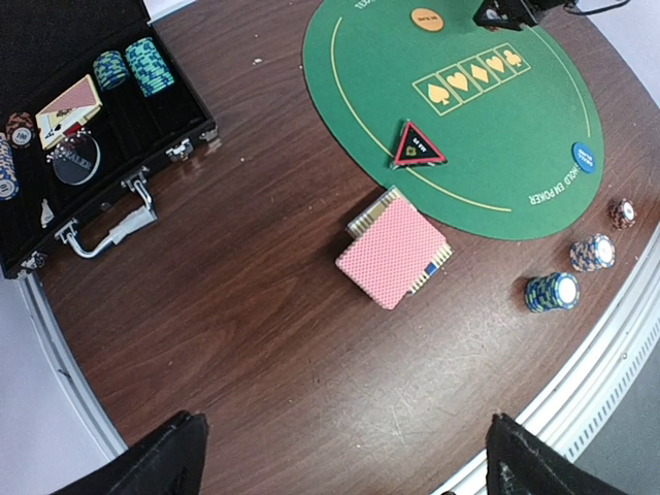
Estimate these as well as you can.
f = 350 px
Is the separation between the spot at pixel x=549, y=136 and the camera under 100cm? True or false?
True.

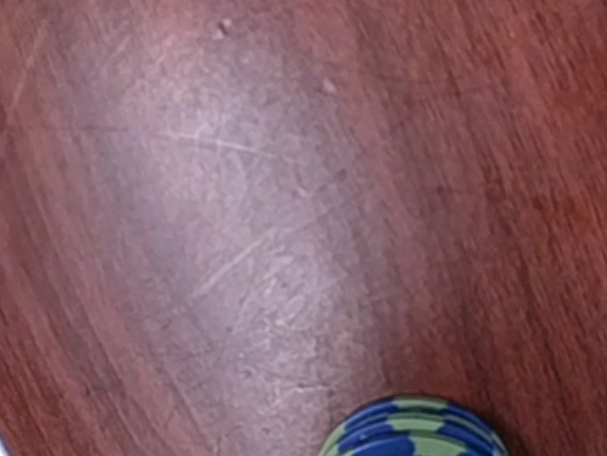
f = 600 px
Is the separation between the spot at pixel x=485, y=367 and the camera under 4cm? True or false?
False.

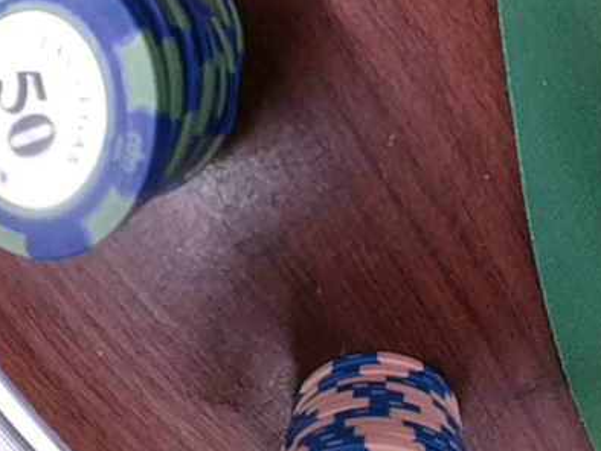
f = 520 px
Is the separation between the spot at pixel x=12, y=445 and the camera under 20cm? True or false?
True.

